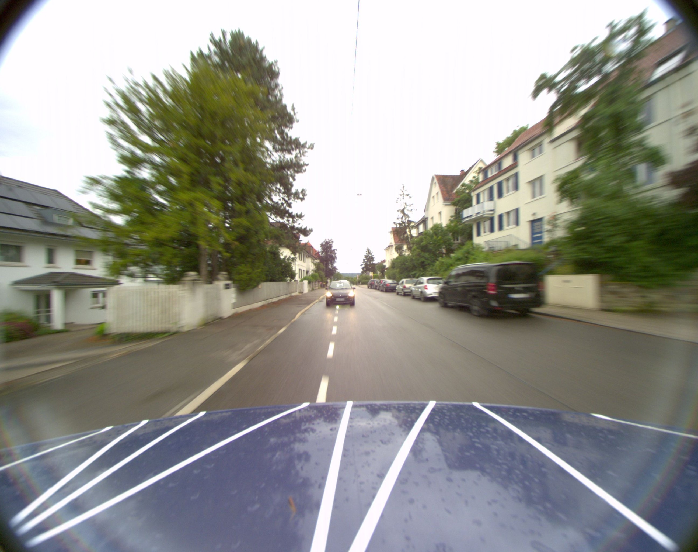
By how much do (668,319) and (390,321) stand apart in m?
7.83

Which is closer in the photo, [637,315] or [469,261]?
[637,315]

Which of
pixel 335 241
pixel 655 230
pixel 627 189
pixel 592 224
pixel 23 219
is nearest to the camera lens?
pixel 655 230

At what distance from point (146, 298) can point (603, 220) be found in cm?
1475

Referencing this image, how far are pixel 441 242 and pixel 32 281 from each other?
1260 inches

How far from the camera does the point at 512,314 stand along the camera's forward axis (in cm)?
908

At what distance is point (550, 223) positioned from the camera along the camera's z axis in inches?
651

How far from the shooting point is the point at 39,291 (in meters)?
14.4

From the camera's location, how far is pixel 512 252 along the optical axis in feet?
44.6

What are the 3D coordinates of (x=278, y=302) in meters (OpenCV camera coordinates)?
(-4.61, 1.54, 15.75)

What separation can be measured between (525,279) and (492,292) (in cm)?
105

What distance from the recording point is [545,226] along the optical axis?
17.1m

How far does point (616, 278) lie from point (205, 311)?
1378 cm

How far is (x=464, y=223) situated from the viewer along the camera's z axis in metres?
27.9

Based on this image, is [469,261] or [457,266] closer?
[469,261]

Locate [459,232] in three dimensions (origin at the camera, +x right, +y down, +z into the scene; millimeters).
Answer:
(14775, -6206, 33104)

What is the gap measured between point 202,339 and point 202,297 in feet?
5.65

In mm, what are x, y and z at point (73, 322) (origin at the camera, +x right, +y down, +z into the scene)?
(-19431, 3030, 17171)

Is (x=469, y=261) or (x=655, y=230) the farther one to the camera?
(x=469, y=261)

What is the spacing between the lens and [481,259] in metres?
16.8

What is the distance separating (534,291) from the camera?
7780 mm

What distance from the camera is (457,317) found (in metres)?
9.18

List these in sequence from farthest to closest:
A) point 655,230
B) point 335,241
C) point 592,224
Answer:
point 335,241 → point 592,224 → point 655,230
